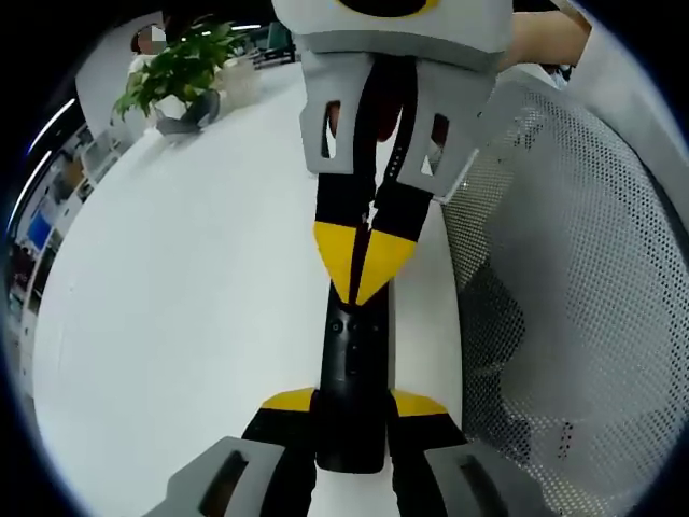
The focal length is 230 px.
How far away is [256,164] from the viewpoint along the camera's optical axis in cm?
24.6

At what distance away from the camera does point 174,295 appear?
15.9 cm

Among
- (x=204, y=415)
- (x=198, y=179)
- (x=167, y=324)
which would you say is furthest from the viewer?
(x=198, y=179)

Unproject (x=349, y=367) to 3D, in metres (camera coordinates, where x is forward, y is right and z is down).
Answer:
(0.128, -0.004, 0.053)

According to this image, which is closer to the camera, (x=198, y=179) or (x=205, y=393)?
(x=205, y=393)

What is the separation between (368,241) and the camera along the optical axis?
0.11 meters

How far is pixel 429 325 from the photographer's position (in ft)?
0.49

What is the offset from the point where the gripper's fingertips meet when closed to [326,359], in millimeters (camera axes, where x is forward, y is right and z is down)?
(10, -16, 0)

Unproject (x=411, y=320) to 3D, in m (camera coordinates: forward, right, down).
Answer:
(0.151, 0.038, 0.029)

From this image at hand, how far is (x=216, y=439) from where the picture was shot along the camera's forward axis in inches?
4.18

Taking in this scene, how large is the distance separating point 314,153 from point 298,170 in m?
0.16

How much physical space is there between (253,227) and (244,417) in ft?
0.52

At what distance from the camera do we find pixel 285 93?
0.43m

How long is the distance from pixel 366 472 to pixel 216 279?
0.596 feet

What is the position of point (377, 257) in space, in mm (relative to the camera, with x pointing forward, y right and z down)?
(110, 10, -10)

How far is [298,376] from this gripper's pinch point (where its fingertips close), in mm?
38

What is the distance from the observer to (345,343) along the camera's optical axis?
136 mm

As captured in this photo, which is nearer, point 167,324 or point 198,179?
point 167,324

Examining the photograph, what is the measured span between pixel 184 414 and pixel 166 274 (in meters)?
0.14

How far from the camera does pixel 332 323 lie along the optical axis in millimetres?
143

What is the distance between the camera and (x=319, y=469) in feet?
0.34

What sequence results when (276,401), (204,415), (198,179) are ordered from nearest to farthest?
(276,401)
(204,415)
(198,179)

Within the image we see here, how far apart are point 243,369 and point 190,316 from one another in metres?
0.07

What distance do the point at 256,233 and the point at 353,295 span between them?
0.12 metres

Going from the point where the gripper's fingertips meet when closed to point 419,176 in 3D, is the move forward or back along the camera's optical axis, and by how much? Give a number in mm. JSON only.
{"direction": "back", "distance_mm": 36}

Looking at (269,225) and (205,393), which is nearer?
(205,393)

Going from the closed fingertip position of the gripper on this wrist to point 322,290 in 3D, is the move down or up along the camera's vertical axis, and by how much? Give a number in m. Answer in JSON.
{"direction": "up", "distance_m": 0.042}
